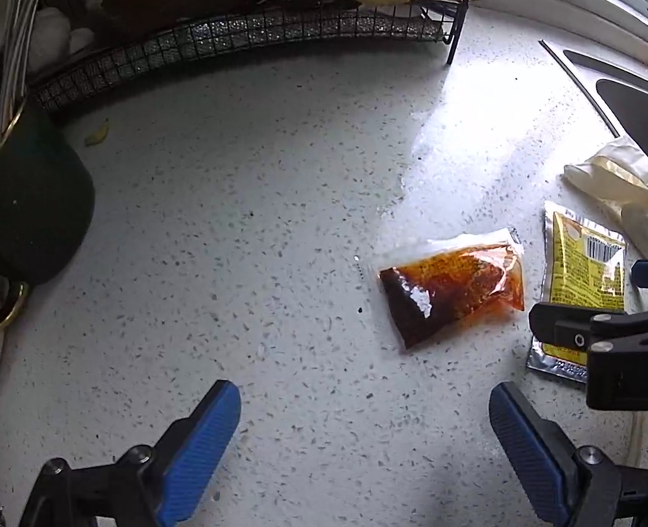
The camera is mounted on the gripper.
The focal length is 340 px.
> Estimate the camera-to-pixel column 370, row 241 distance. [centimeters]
~17.1 cm
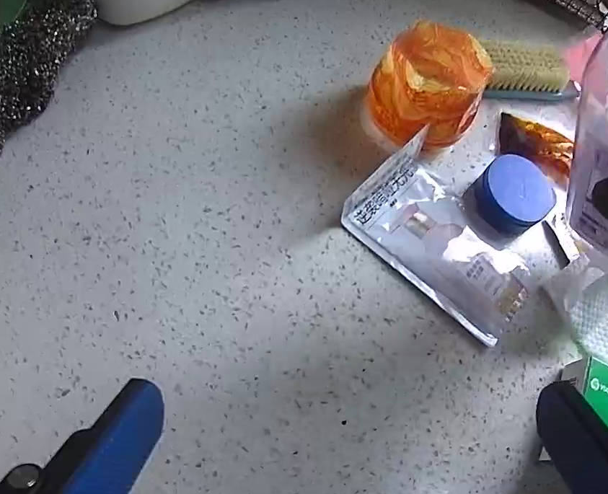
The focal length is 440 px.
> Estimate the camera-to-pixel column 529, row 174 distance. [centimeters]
~23.3 cm
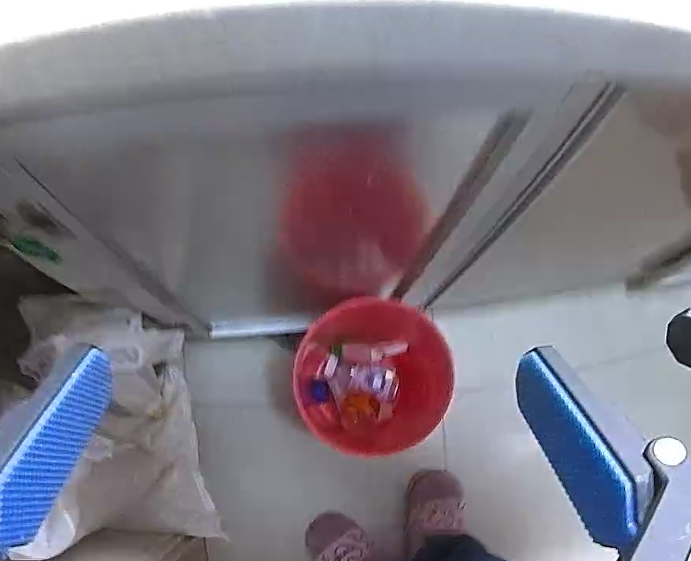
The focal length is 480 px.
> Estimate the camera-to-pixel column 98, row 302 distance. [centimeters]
~52.0 cm
